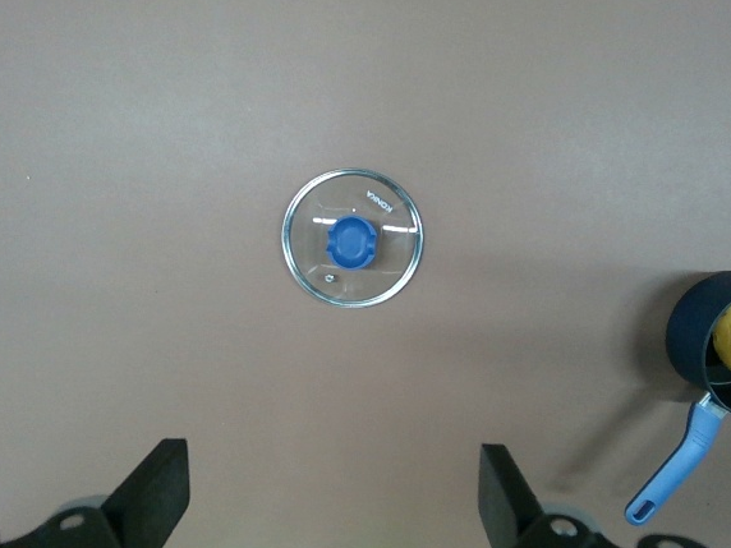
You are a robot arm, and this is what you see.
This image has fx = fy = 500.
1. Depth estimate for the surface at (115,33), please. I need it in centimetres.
The depth of the surface at (115,33) is 58.0 centimetres.
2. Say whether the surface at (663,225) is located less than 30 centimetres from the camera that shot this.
No.
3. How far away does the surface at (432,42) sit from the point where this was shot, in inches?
Looking through the camera, the surface at (432,42) is about 22.9 inches away.
